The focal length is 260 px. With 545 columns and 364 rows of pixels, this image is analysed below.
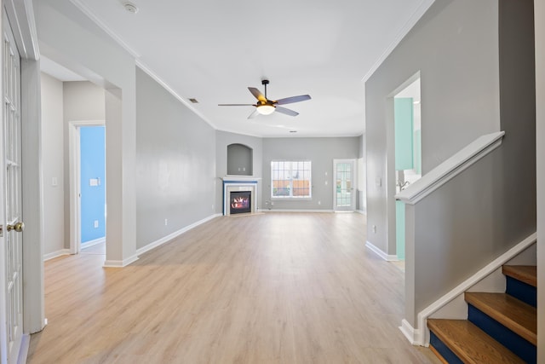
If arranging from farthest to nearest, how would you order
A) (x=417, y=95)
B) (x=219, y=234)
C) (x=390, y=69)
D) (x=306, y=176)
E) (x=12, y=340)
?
(x=306, y=176), (x=219, y=234), (x=417, y=95), (x=390, y=69), (x=12, y=340)

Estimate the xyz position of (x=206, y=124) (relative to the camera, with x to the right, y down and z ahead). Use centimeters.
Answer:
(-185, -160, 733)

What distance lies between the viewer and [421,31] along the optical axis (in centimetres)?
264

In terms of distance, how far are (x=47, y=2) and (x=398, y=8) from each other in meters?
3.23

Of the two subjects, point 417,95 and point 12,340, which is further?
point 417,95

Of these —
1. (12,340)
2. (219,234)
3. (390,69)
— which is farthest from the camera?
(219,234)

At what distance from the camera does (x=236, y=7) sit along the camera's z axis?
259 centimetres

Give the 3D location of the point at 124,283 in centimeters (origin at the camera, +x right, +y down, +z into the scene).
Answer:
(-158, 108, 279)

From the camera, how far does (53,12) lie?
7.55 feet

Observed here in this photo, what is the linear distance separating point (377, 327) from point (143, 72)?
171 inches

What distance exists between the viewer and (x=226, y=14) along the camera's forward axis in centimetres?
271

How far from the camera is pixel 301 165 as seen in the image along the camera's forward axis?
9.88m

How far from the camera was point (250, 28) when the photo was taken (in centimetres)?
294

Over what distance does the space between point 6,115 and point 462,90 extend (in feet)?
10.2

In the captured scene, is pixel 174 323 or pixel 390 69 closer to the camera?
pixel 174 323

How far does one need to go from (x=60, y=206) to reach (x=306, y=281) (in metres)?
3.75

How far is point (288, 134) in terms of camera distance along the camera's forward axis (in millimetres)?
9305

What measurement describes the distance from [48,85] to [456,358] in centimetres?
534

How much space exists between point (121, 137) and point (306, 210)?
7.34 metres

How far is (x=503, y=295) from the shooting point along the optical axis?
168 cm

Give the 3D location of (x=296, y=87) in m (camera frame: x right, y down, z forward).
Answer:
(0.44, -1.73, 4.78)

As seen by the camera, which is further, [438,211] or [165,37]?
[165,37]

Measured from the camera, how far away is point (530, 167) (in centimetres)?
166
